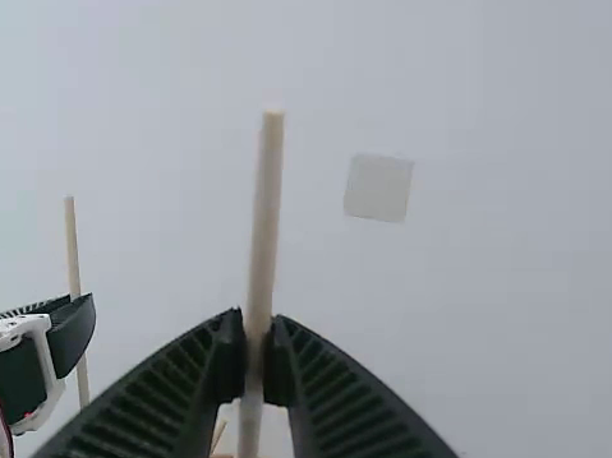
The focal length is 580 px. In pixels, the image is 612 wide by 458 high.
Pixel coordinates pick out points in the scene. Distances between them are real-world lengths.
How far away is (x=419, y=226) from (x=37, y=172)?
1.195 feet

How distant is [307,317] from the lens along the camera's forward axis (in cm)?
53.5

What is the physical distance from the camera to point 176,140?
1.742ft

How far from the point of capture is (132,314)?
0.556 m

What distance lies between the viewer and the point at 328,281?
1.735 ft

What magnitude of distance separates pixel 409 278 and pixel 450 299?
0.125 ft

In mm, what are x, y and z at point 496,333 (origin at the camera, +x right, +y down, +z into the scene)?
(162, 89, 509)

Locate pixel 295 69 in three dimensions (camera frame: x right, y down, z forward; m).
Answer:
(-0.009, -0.144, 0.516)

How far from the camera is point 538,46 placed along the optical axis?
486 mm

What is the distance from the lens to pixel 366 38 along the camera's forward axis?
507 millimetres

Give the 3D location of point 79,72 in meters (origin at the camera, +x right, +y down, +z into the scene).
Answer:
(-0.213, -0.148, 0.534)

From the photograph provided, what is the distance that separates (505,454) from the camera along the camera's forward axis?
1.682 feet

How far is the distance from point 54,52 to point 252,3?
19.5 centimetres

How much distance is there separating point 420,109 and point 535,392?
10.18 inches

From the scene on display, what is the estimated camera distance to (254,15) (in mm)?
514

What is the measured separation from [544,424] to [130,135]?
44.2 centimetres

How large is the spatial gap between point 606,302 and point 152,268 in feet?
1.296

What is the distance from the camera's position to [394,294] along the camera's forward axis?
1.710ft
